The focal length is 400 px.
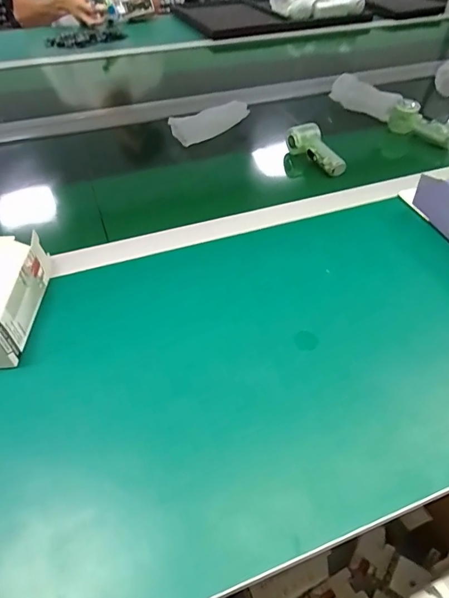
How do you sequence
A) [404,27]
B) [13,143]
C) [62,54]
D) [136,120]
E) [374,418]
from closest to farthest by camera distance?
1. [374,418]
2. [13,143]
3. [136,120]
4. [62,54]
5. [404,27]

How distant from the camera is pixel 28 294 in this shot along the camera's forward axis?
1.348 feet

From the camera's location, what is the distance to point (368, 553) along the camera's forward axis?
1.991 feet

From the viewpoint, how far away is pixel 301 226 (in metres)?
0.53

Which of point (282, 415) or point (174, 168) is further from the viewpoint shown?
point (174, 168)

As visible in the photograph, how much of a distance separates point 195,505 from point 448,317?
394mm

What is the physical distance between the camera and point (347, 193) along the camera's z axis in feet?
1.96

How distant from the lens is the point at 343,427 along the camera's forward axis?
508 millimetres

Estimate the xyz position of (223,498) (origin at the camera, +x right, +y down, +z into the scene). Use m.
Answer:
(-0.002, 0.262, 0.523)

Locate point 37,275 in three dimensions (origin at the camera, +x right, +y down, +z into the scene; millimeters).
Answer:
(-206, -26, 439)

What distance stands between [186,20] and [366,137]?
986mm

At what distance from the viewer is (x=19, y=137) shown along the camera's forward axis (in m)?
0.72

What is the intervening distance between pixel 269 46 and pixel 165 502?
4.191ft

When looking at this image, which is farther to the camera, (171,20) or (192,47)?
(171,20)

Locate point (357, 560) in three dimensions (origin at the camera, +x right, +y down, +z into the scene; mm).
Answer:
(203, 400, 608)

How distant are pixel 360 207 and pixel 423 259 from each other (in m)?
0.12

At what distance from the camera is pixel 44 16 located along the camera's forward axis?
1.41m

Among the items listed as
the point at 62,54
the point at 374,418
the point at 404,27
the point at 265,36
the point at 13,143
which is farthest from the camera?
the point at 404,27

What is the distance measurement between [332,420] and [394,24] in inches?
53.39

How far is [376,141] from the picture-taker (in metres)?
0.75

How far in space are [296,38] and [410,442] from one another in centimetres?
123.5

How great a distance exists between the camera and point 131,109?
84.0 cm

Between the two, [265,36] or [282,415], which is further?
[265,36]
